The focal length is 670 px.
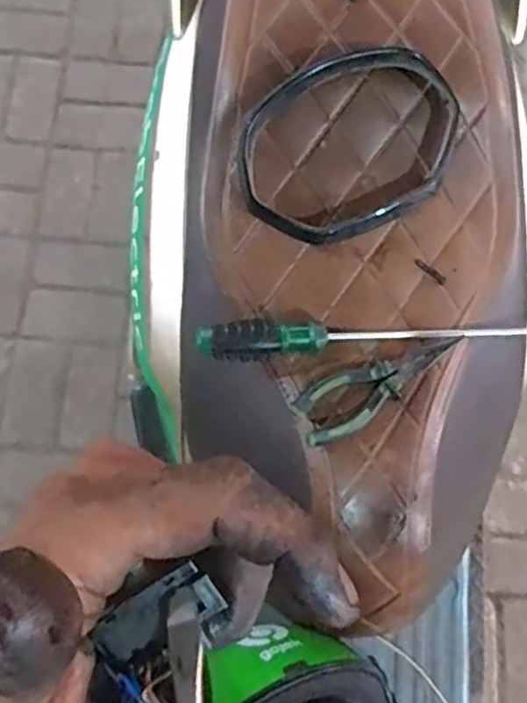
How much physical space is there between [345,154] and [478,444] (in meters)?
0.320

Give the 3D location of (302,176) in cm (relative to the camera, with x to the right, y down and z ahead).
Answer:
(3.5, -15.6, 58.7)

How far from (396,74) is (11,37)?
1262 millimetres

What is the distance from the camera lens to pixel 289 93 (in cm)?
54.0

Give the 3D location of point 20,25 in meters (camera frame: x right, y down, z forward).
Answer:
(-0.563, -0.755, 1.510)

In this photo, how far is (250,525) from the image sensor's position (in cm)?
15.7

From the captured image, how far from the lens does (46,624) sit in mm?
117

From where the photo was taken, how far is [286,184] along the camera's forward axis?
58.8 cm

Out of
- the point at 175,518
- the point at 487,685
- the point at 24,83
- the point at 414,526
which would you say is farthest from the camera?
the point at 24,83

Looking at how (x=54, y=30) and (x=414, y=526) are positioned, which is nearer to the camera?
(x=414, y=526)

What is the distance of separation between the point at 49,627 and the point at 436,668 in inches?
37.74

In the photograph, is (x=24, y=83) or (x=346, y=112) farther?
(x=24, y=83)

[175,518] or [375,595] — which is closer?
[175,518]

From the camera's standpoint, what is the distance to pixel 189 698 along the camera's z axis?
162 millimetres

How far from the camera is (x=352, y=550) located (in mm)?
558

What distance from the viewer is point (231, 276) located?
1.984ft

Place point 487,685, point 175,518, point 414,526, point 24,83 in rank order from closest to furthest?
point 175,518, point 414,526, point 487,685, point 24,83

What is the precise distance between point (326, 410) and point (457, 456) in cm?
18.5

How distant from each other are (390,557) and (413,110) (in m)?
0.383

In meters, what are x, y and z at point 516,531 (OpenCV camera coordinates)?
(0.480, 0.337, 1.294)

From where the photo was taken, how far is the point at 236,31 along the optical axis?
1.897ft

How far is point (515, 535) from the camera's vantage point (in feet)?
4.236

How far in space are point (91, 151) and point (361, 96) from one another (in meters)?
1.020
